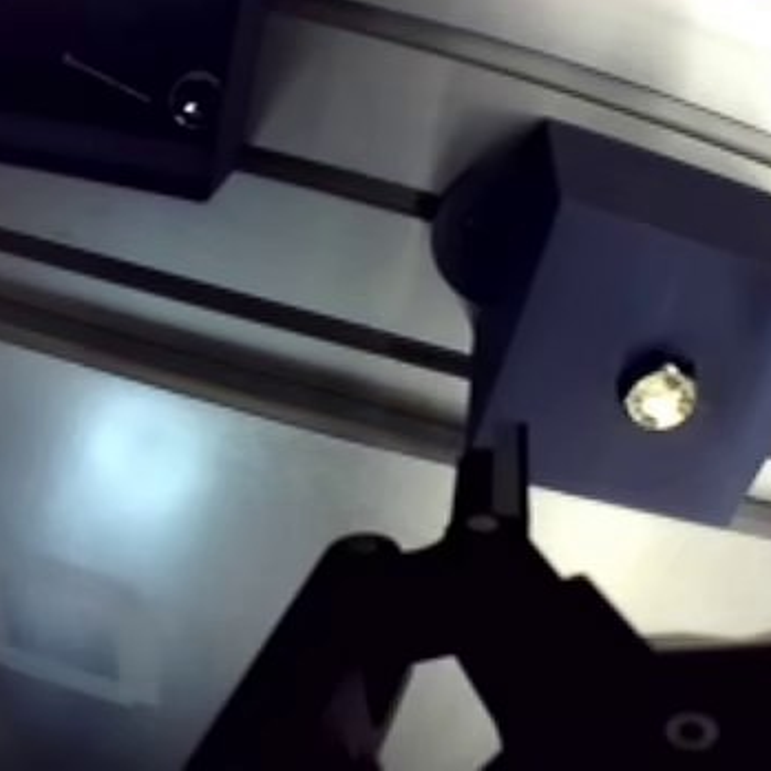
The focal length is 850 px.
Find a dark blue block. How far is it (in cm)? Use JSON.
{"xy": [628, 261], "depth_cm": 18.4}
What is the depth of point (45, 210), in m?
0.25
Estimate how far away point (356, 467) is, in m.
0.28
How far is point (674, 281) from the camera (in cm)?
18.6
